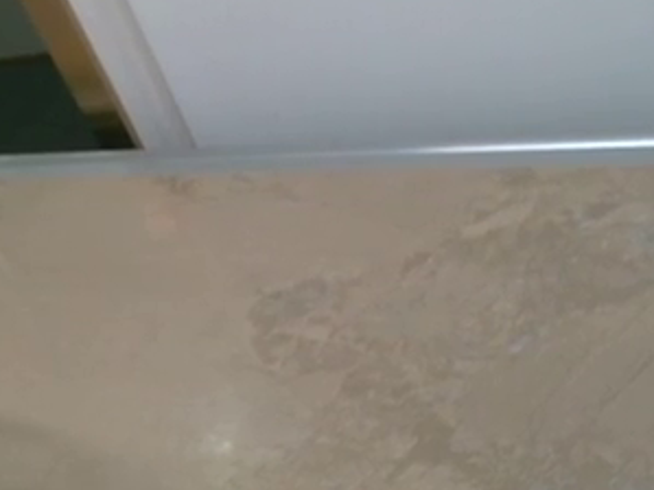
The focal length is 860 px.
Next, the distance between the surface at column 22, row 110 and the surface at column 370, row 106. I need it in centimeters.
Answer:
243.9
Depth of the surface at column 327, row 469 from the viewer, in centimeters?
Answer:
47.1
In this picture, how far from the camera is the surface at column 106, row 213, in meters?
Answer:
0.722
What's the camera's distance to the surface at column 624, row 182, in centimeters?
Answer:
57.0
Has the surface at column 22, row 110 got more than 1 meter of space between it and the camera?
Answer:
Yep
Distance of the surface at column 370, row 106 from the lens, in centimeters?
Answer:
75.0
